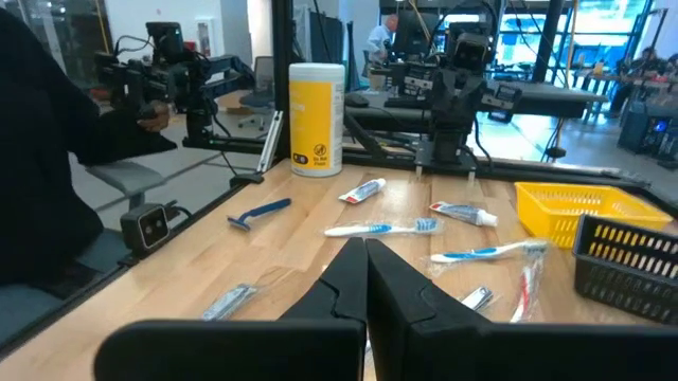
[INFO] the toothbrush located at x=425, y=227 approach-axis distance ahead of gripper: 34.0 centimetres.
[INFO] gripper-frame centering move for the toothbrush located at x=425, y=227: 11.4 centimetres right, 15.9 centimetres down.
